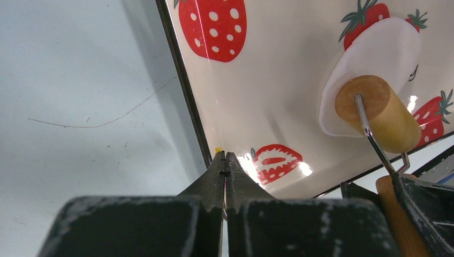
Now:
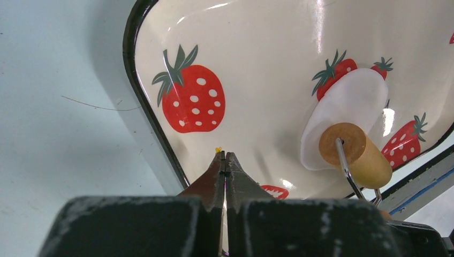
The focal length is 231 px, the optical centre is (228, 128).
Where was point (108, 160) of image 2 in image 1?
[86, 174]
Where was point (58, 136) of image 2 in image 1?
[31, 156]
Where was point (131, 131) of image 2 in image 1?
[105, 145]
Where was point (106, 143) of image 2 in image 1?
[81, 159]
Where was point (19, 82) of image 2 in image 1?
out of view
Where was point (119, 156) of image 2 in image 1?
[97, 170]
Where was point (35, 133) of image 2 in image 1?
[8, 155]
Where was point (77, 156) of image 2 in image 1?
[54, 173]
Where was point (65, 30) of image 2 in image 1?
[18, 56]
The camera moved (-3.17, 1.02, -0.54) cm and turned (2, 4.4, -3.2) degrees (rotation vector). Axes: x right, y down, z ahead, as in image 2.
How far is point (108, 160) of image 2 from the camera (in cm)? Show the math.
In image 1: (86, 174)
Lens distortion: small
Corrected for the turn = (86, 174) rotated by (-2, -4.4, 3.2) degrees = (56, 176)
Shift in x = 56 − 108 = -52 px
Pixels from centre = 56 − 228 = -172 px
Depth = (focal length × move right − pixels from centre × move ahead) / shift = (231 × (-3.17) − (-172) × (-0.54)) / (-52) = (-732.27 − 92.88) / (-52) = -825.15 / (-52) = 15.9 cm
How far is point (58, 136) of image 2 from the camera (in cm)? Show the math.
In image 1: (31, 156)
Lens distortion: small
Corrected for the turn = (31, 156) rotated by (-2, -4.4, 3.2) degrees = (-4, 154)
Shift in x = -4 − 58 = -62 px
Pixels from centre = -4 − 228 = -232 px
Depth = (focal length × move right − pixels from centre × move ahead) / shift = (231 × (-3.17) − (-232) × (-0.54)) / (-62) = (-732.27 − 125.28) / (-62) = -857.55 / (-62) = 13.8 cm
